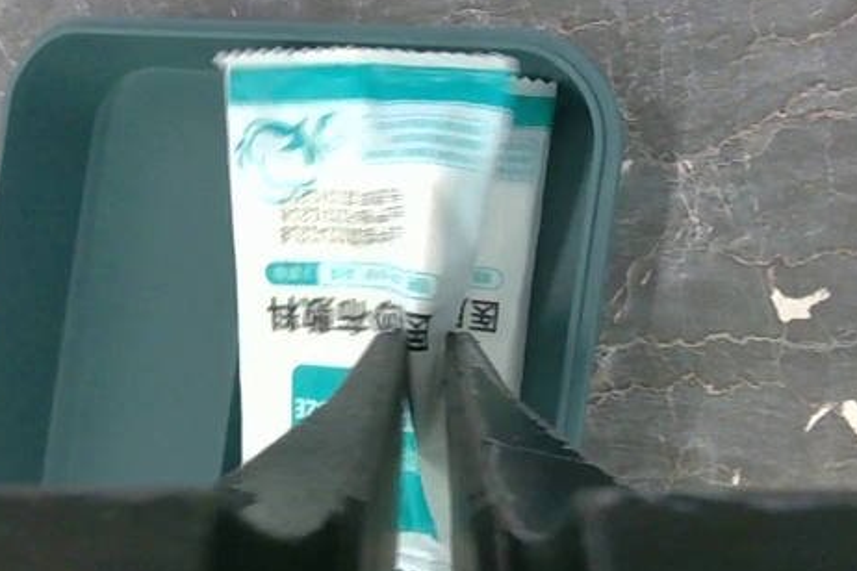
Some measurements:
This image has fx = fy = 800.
gap fingertips the packet at (368, 128): 4 cm
